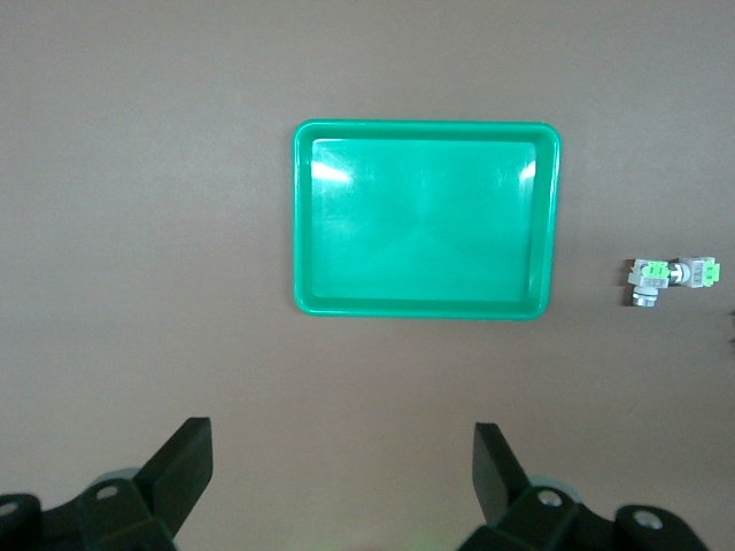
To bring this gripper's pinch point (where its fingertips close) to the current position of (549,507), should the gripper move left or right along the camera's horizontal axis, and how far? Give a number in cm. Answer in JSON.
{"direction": "right", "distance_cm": 5.1}

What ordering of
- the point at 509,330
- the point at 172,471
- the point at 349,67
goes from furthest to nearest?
the point at 509,330 → the point at 349,67 → the point at 172,471

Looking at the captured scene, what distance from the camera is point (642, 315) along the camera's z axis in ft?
2.017

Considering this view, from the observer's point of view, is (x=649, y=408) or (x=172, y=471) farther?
(x=649, y=408)

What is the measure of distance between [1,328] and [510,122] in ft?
2.492

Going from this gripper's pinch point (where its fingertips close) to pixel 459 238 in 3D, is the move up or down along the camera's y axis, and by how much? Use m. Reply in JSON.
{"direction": "up", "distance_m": 0.119}

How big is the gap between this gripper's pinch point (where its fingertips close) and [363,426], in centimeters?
50.7

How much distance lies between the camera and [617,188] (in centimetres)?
58.5

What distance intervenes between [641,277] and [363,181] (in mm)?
386

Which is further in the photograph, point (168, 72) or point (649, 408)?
point (649, 408)

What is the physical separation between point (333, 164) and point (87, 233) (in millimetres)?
350

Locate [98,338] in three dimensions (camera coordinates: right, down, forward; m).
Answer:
(-0.390, 0.082, 0.630)

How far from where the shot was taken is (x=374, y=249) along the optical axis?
1.978ft

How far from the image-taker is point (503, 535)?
8.6 cm

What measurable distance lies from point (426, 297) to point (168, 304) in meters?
0.360

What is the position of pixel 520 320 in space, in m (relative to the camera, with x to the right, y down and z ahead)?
(0.208, 0.056, 0.617)

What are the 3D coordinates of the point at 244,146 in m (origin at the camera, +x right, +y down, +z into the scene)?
(-0.166, -0.176, 0.581)

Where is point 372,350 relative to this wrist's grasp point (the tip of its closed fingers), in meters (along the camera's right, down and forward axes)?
(0.012, 0.037, 0.464)

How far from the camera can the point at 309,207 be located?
59.0 cm

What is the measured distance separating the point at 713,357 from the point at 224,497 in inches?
29.29

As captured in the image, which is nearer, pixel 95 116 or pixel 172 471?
pixel 172 471

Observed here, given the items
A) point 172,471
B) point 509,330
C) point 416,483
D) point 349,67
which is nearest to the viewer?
point 172,471

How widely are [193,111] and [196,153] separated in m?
0.052

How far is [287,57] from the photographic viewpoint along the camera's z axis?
0.561 metres

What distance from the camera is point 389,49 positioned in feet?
1.829

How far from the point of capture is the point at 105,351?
0.634 m

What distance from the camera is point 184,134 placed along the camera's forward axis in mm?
580
